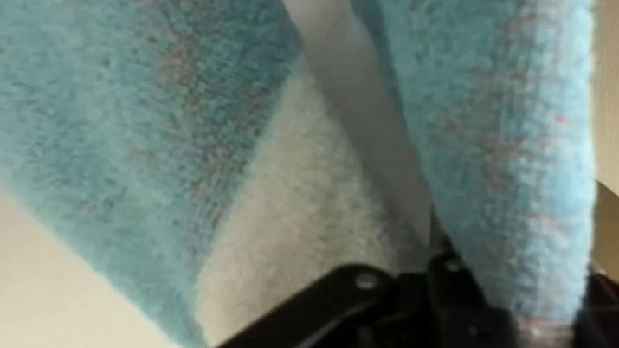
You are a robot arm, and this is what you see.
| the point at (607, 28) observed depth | 65.5 centimeters |
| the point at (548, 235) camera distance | 11.2 centimeters |
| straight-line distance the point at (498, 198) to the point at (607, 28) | 63.2 centimeters |
